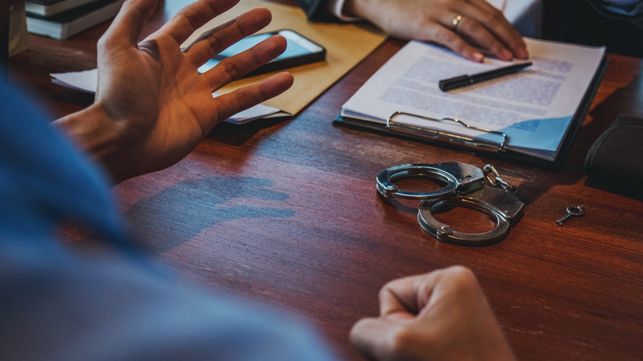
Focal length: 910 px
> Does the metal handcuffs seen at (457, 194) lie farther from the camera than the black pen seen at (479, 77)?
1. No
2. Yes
1.
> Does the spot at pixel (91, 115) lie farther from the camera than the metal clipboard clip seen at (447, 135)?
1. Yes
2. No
2.
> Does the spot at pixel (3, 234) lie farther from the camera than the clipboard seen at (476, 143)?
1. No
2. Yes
1.
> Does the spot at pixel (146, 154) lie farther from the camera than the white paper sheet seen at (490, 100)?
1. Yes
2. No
2.
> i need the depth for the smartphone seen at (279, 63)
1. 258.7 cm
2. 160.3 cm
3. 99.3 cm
3.
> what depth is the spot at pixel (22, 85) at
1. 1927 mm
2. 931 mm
2.
